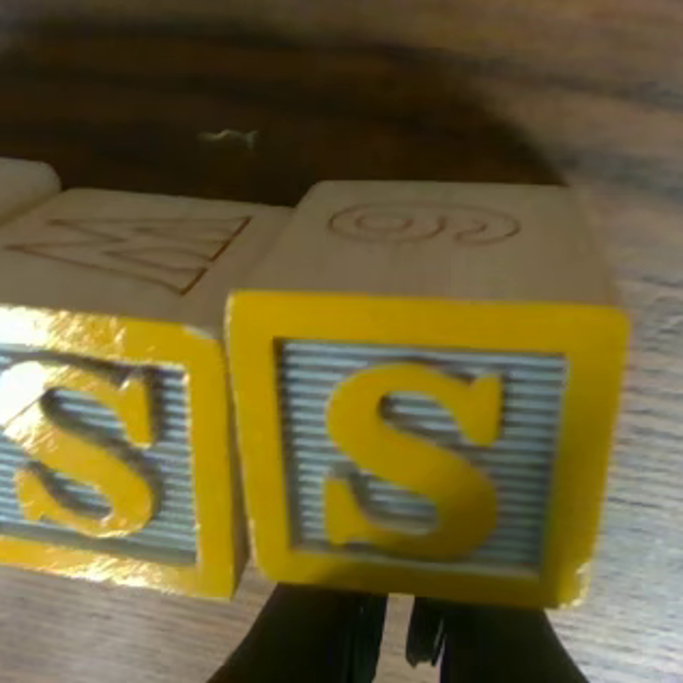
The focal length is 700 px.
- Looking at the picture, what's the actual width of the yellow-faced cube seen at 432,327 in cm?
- ~3.0 centimeters.
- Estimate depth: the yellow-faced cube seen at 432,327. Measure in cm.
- ~5.2 centimeters.
